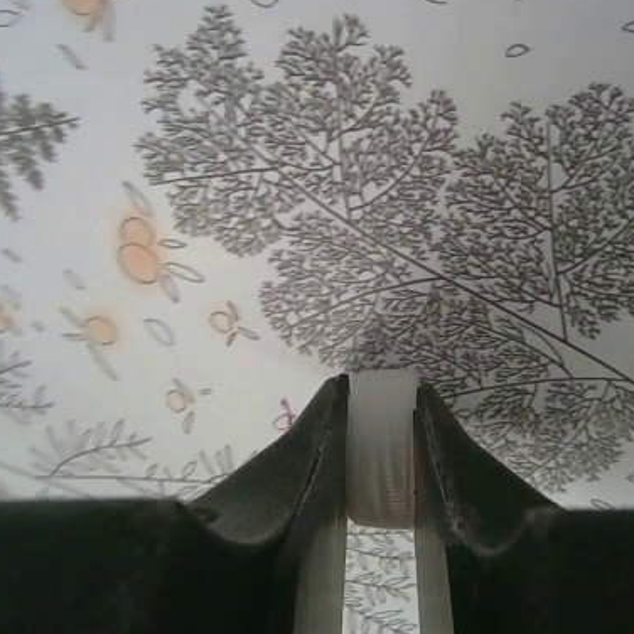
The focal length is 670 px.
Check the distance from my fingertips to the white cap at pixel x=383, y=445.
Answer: 0.018 m
